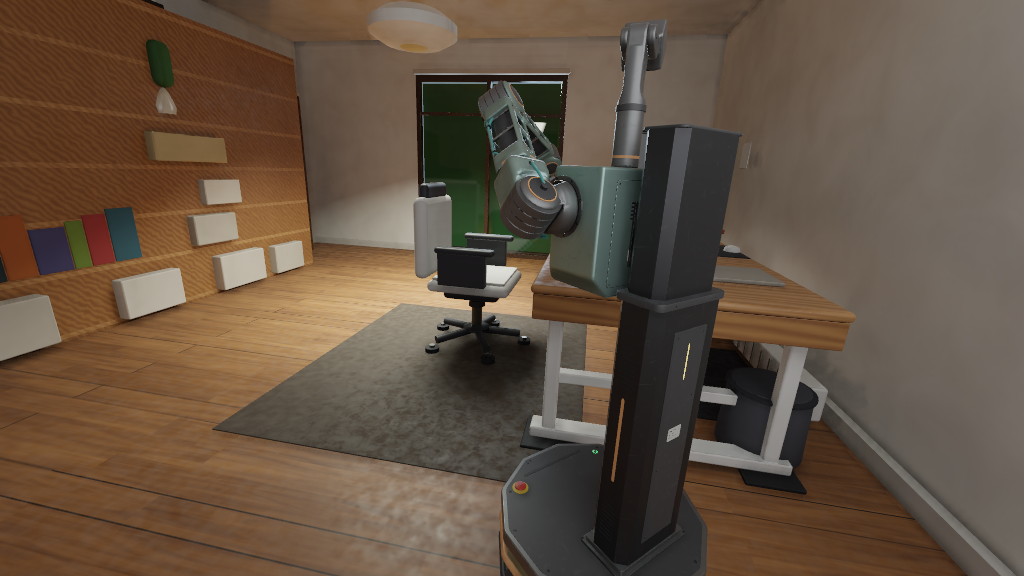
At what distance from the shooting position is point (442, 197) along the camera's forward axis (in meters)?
2.66

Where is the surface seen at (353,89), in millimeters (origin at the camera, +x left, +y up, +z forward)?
(2124, 2660, 5416)

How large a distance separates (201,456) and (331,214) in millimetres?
4898

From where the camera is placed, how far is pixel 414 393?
212.2 cm

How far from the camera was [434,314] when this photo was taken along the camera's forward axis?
3281mm

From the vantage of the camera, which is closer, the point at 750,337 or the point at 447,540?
the point at 447,540

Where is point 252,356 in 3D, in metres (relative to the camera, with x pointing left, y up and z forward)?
(1.584, -0.418, 2.468)

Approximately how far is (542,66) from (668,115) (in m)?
1.62

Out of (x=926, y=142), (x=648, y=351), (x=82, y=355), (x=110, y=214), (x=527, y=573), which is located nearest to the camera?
(x=648, y=351)

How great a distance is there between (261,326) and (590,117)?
416.8 cm

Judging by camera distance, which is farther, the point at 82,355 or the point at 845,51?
the point at 82,355

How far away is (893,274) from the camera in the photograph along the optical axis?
5.707 ft

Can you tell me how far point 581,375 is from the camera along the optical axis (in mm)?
1820

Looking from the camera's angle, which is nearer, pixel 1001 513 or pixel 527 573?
pixel 527 573

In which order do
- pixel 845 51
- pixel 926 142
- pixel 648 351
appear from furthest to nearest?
pixel 845 51, pixel 926 142, pixel 648 351

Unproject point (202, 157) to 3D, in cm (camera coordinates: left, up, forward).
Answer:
(249.4, 105.1, 325.6)

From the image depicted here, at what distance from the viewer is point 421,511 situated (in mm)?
1406

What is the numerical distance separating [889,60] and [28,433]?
164.04 inches

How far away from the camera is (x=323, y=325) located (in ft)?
9.80

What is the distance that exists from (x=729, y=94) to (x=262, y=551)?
5.09 m

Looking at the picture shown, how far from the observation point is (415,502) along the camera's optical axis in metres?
1.44

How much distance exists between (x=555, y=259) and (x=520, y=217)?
6.46 inches

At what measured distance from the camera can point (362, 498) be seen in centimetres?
145.0
